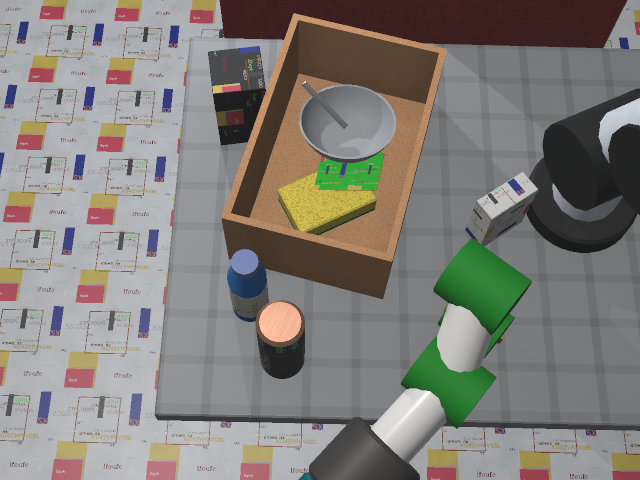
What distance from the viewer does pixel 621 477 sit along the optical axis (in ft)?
5.952

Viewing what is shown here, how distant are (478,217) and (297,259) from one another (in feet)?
0.740

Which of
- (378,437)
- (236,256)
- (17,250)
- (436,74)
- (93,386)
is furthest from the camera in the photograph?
(17,250)

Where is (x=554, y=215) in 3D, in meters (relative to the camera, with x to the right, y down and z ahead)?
(0.294, -0.031, 1.129)

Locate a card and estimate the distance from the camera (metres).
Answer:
[349,174], 1.128 metres

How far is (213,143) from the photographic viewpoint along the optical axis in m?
1.202

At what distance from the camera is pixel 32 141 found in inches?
82.94

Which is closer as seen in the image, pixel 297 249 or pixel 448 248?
pixel 297 249

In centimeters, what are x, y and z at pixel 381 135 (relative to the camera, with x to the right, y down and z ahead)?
(7.7, -13.1, 113.2)

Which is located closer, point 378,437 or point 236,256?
point 378,437

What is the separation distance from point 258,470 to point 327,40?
3.199 ft

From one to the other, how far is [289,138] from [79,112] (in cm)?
109.1

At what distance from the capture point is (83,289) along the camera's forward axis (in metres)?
1.958

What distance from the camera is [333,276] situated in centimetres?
109.2

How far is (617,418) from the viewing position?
106.0 centimetres

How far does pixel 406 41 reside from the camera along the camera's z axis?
1130mm

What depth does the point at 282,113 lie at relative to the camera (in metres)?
1.200

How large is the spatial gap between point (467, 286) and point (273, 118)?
1.731 ft
